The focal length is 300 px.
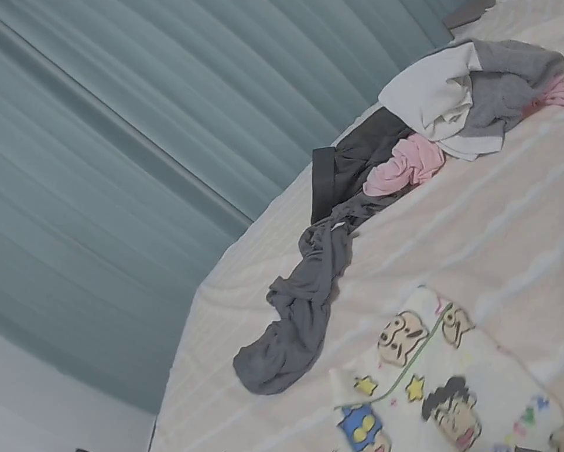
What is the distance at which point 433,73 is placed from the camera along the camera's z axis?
39.6 cm

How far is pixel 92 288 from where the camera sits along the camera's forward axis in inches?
64.84

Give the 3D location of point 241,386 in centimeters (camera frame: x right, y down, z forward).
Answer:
(-7.5, 24.9, 44.8)

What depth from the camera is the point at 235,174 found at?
4.706ft

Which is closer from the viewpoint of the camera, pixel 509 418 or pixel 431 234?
pixel 509 418

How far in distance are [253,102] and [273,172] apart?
1.029ft

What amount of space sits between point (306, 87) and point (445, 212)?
1.152 meters

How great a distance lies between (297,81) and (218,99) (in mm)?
339

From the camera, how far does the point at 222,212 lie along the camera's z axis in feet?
4.924

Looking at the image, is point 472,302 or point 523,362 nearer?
point 523,362

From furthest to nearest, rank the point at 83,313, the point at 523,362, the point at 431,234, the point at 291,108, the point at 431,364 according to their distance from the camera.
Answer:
the point at 83,313 > the point at 291,108 > the point at 431,234 > the point at 431,364 > the point at 523,362

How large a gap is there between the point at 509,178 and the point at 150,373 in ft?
7.326

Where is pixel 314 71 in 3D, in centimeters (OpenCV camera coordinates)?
(11.1, -66.8, 129.8)

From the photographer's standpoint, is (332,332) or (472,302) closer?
(472,302)

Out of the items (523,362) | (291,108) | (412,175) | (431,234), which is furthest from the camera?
(291,108)

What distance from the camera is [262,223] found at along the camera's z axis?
1.111 m

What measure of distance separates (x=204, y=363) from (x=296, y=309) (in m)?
0.396

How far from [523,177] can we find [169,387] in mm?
971

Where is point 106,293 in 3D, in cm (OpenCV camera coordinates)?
(-102.0, 32.9, 166.5)

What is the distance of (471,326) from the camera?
0.188 meters

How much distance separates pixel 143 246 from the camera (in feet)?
5.158

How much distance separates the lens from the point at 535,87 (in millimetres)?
298

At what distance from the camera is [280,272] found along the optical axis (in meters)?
0.617
